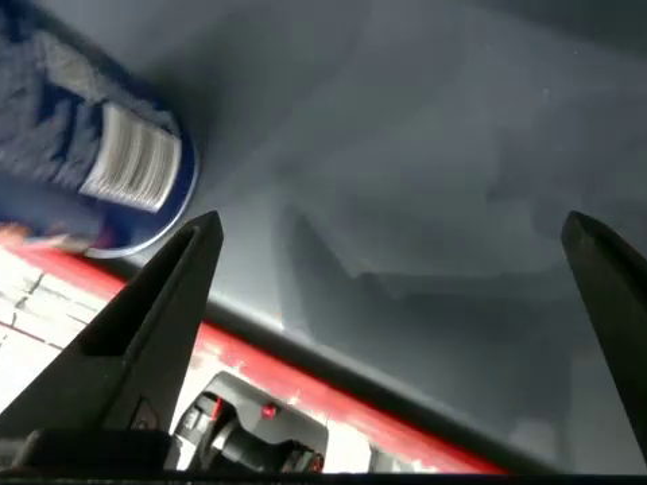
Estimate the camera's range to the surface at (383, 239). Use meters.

0.156 meters

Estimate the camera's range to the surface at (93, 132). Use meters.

0.126 meters

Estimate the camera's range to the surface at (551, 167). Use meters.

0.147 meters

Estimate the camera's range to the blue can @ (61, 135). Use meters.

0.117 meters

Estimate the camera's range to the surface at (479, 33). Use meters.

0.160 meters

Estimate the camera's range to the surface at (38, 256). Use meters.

0.178 meters

